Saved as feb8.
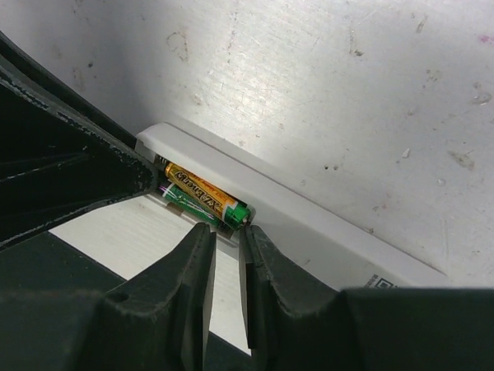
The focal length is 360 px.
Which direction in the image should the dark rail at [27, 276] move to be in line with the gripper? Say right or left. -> right
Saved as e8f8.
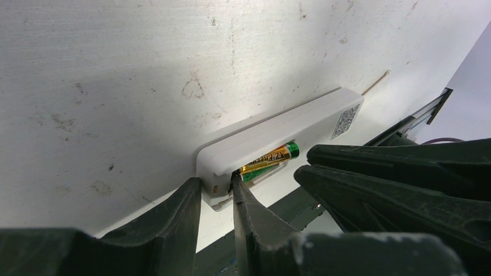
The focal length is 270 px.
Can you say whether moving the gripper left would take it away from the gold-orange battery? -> yes
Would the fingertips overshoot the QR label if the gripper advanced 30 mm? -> no
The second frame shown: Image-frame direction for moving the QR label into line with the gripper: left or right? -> left
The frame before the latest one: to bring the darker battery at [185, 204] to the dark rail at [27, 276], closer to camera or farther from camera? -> farther
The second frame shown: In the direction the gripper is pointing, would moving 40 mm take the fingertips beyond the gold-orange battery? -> yes
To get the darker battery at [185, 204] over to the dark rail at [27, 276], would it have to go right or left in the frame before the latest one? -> left
